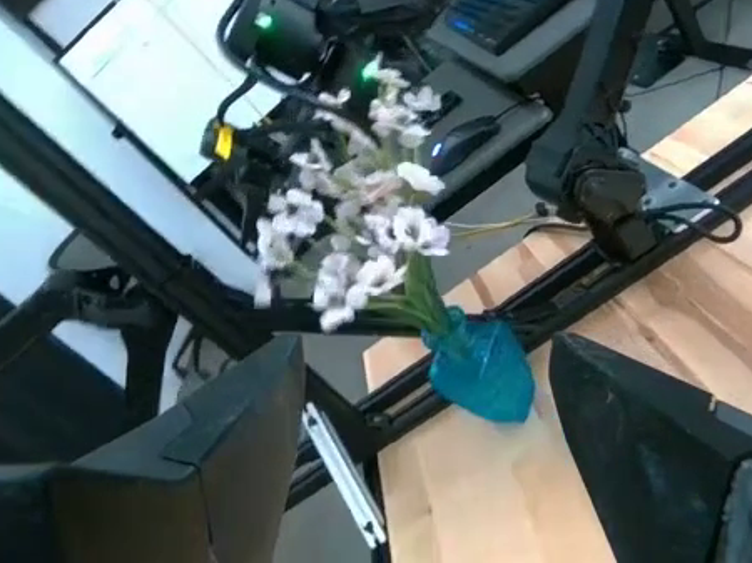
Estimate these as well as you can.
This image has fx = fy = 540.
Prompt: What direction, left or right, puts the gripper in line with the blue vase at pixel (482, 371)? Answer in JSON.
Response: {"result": "right"}

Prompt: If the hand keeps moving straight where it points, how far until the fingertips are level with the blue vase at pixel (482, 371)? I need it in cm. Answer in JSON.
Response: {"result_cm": 32.3}

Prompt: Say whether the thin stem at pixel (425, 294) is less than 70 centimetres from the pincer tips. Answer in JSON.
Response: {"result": true}

